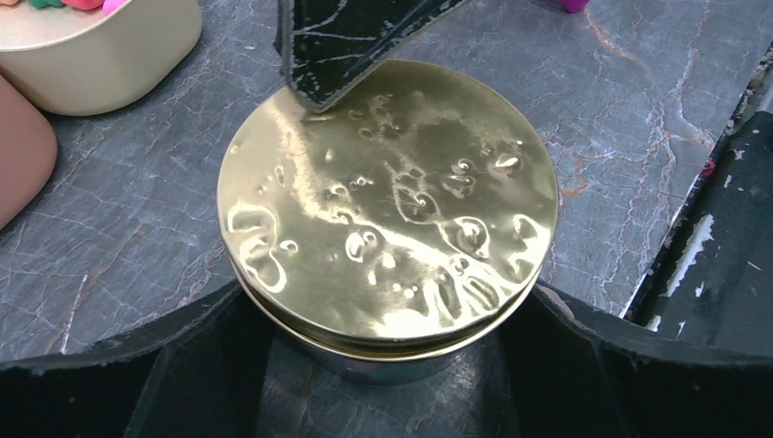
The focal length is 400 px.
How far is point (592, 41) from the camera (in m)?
0.221
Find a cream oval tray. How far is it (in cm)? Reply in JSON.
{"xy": [84, 59], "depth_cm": 16.4}
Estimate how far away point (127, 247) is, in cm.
15.9
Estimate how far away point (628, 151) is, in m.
0.182
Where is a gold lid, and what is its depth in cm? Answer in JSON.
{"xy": [387, 195], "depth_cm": 9.0}
